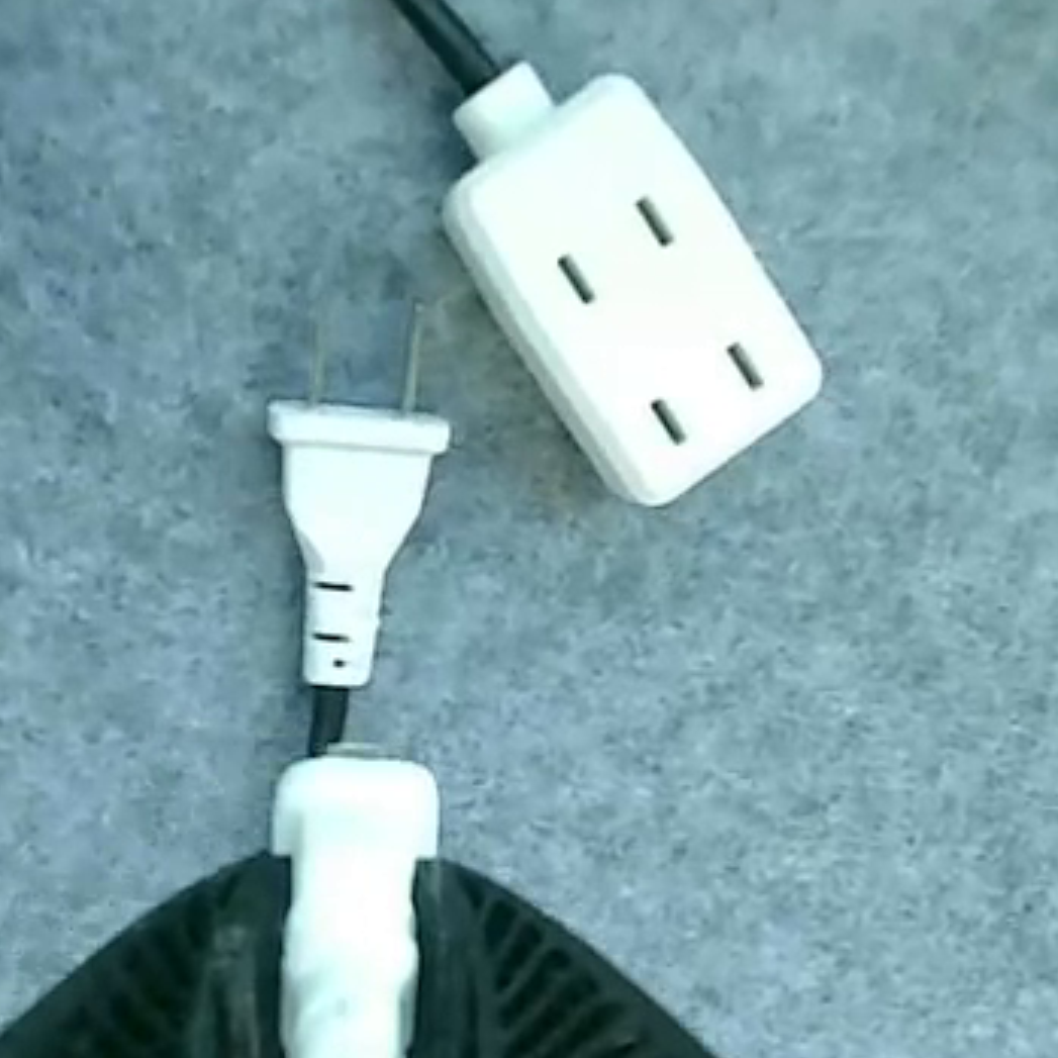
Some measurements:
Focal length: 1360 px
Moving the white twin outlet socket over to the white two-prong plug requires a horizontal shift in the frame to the left.
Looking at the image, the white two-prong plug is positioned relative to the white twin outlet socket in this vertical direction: down.
